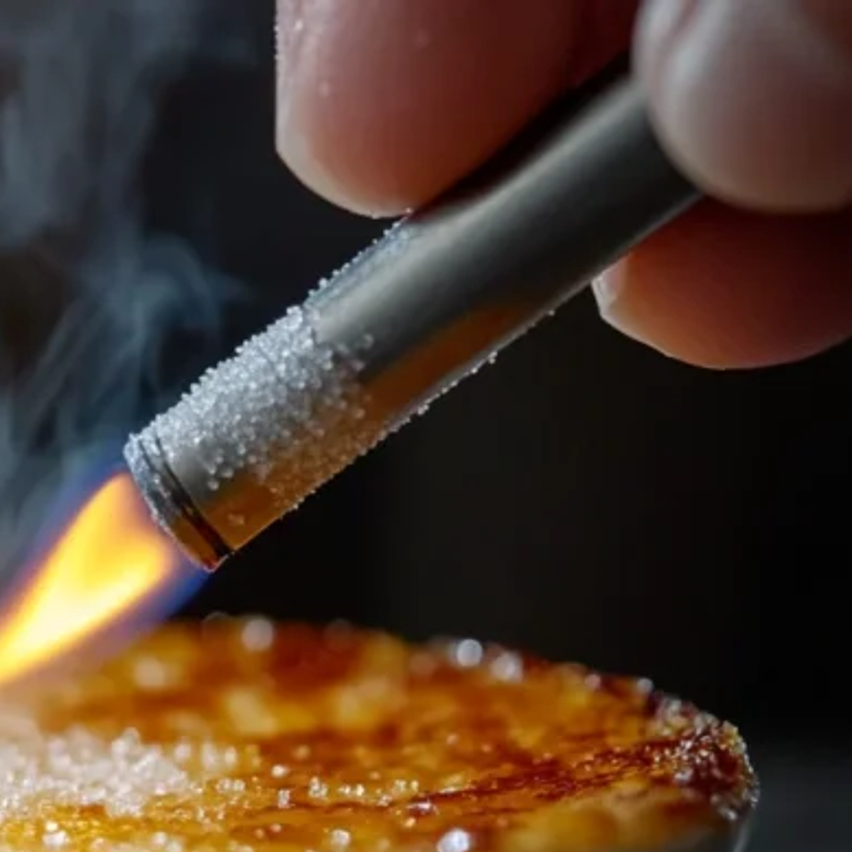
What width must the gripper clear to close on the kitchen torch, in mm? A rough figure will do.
Something like 9 millimetres.
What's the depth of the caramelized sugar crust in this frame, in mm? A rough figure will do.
Roughly 236 millimetres from the viewpoint.
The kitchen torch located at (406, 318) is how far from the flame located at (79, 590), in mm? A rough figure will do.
That's roughly 35 millimetres.
